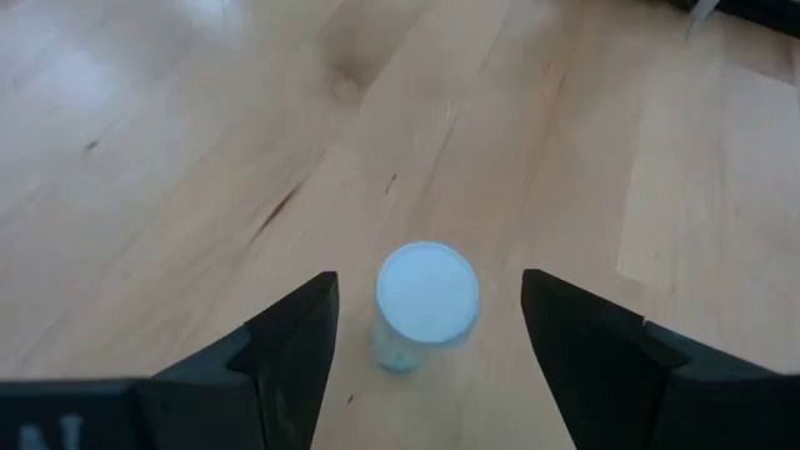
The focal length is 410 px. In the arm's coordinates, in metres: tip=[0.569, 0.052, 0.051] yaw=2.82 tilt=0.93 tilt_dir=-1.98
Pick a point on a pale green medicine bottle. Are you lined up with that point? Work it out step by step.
Pale green medicine bottle: pixel (426, 300)
Spot straight below the gripper: (437, 290)
Offset right in the image ≈ -0.004 m
Offset up in the image ≈ -0.006 m
Image right, in the arm's axes = (cos(yaw), sin(yaw)) = (cos(2.82), sin(2.82)) = (-0.949, 0.316)
Image up, in the arm's axes = (-sin(yaw), cos(yaw)) = (-0.316, -0.949)
Move = offset right × image right + offset up × image up = -0.004 × (-0.949, 0.316) + (-0.006) × (-0.316, -0.949) = (0.006, 0.004) m
Goal = tip + move = (0.569, 0.052) + (0.006, 0.004) = (0.575, 0.056) m
Distance to move = √(0.006² + 0.004²) = 0.007 m
Lined up (within 0.02 m)? 0.007 < 0.02, so yes
